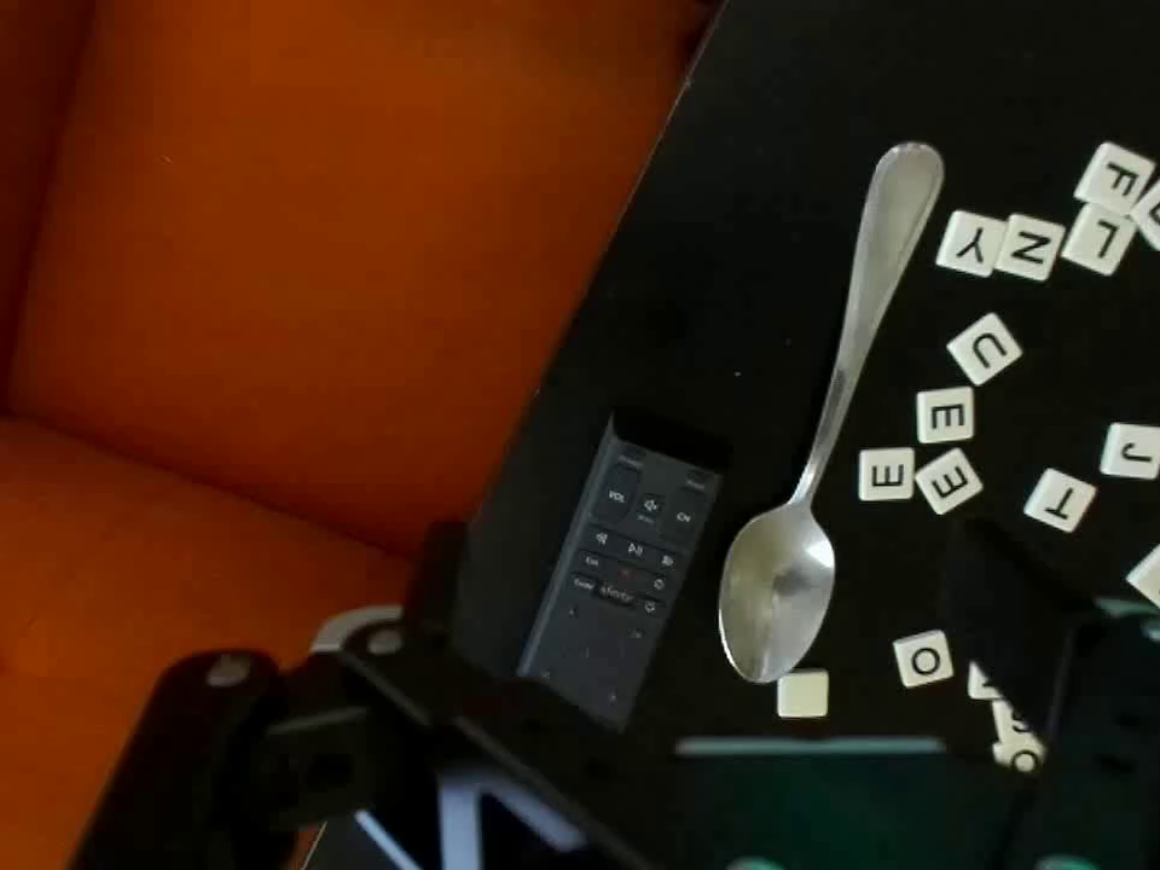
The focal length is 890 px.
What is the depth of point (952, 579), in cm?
16.0
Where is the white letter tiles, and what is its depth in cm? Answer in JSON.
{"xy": [944, 415], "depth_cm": 32.0}
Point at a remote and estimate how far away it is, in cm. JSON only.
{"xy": [622, 569], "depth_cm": 32.1}
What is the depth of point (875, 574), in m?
0.34
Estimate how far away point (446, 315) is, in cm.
75.0
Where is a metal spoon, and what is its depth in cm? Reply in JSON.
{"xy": [781, 586], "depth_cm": 32.7}
